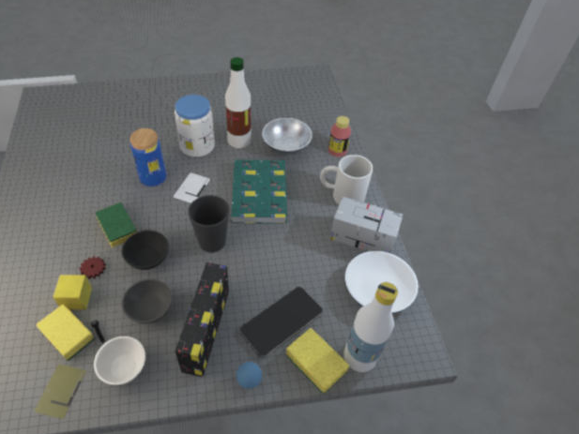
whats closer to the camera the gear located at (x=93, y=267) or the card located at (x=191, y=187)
The gear is closer to the camera.
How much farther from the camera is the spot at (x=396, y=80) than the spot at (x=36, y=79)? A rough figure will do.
My estimate is 732 mm.
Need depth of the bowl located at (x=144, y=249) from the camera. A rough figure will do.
It's roughly 996 mm from the lens.
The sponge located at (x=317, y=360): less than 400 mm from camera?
No.
